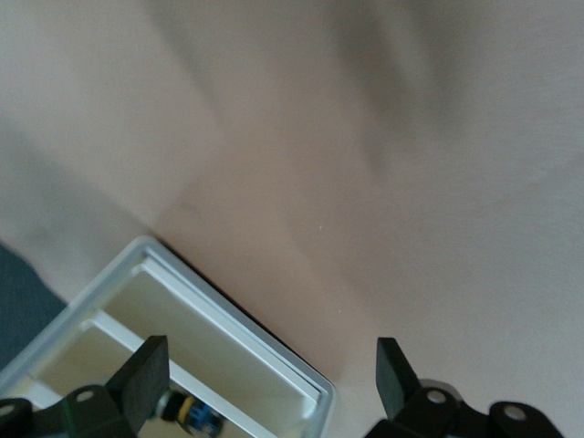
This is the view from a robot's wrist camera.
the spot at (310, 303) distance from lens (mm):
326
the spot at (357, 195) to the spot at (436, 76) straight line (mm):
84
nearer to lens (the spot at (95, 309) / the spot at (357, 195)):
spot at (357, 195)
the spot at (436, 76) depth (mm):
158
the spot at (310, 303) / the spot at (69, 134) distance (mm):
262
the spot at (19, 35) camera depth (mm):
253
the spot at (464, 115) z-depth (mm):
164
